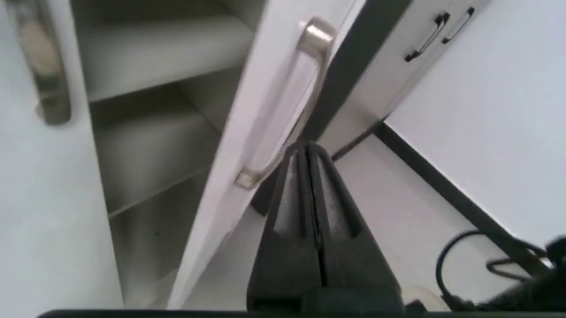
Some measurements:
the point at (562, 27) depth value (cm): 80.6
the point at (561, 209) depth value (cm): 98.8
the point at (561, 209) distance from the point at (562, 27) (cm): 60.0
